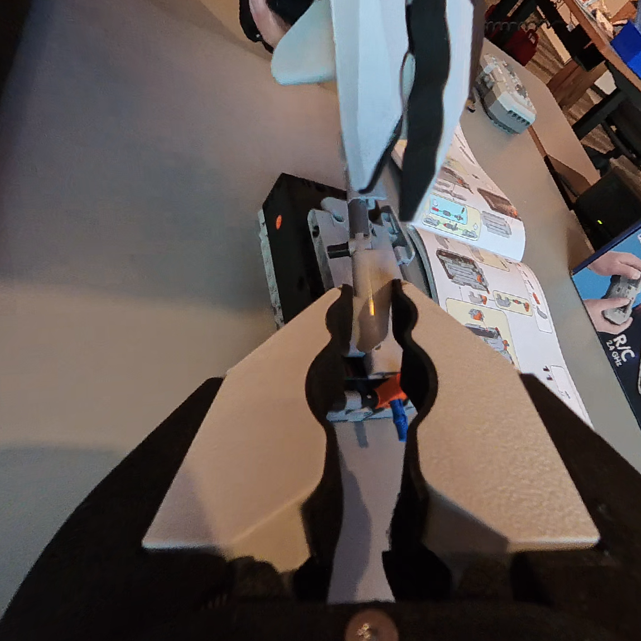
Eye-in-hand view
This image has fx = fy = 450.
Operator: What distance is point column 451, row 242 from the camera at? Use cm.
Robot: 30.6 cm.
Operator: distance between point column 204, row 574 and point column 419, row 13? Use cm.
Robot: 20.5 cm.
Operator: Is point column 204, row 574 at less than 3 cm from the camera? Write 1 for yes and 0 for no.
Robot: 0
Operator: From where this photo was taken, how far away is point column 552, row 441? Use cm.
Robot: 7.4 cm.
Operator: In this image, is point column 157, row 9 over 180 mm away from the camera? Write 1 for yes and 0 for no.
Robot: 1
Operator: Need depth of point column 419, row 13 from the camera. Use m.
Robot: 0.180 m.
